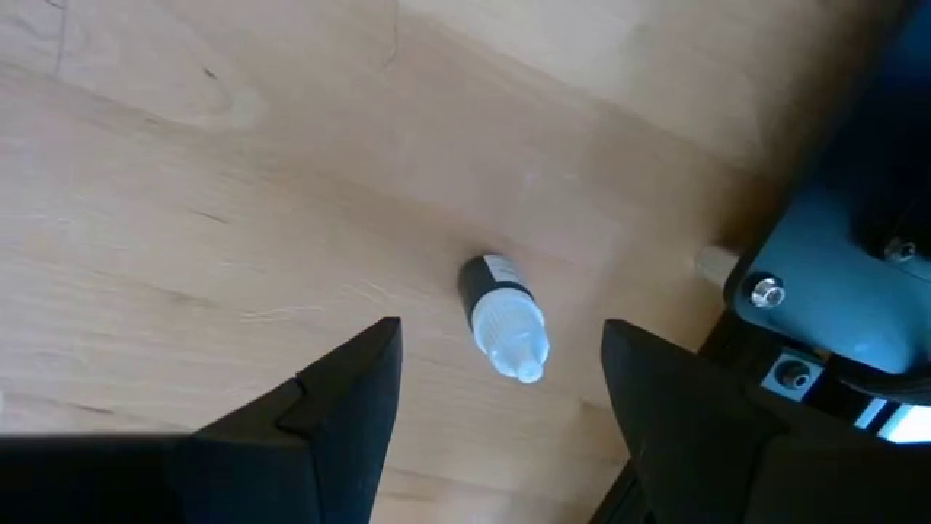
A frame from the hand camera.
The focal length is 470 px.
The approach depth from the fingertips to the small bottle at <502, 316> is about 0.7 centimetres.
